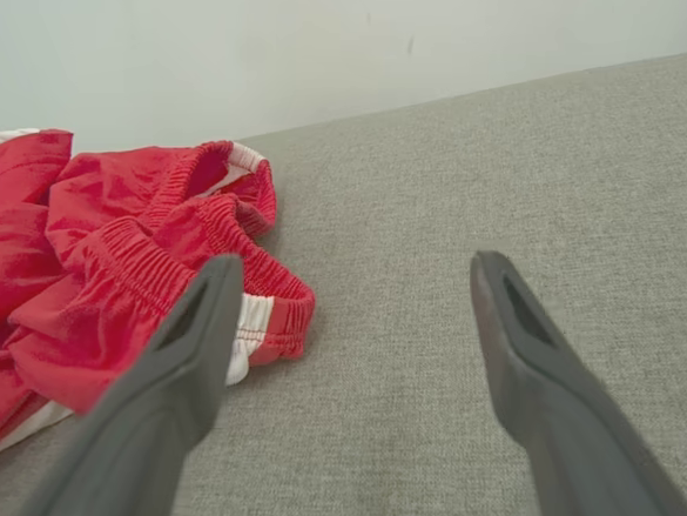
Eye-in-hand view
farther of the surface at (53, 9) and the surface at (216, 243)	the surface at (53, 9)
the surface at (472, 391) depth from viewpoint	19.5 centimetres
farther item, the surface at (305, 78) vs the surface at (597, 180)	the surface at (305, 78)
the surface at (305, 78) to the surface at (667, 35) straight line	36.0 centimetres
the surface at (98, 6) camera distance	62.6 centimetres
